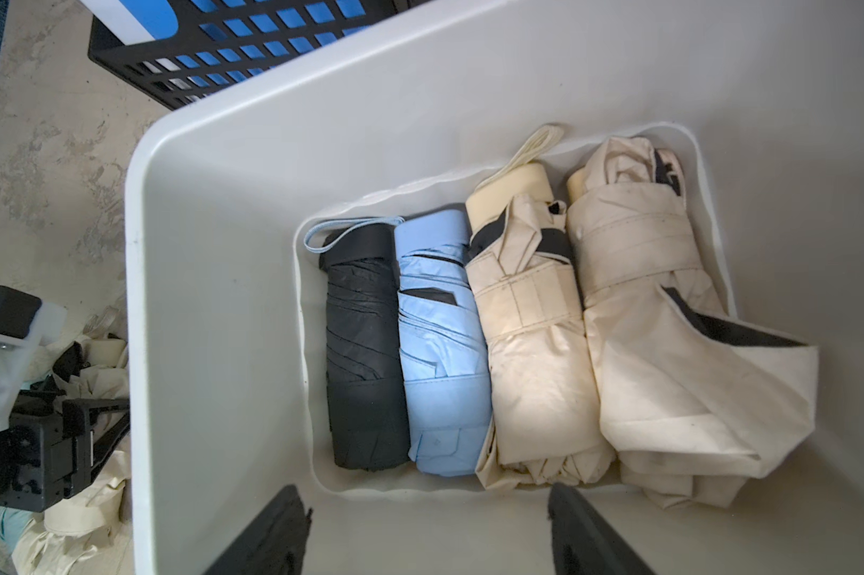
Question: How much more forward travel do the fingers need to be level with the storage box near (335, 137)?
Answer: 13.5 centimetres.

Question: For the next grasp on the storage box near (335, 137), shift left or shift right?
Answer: Left.

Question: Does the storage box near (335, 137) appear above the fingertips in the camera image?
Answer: Yes.

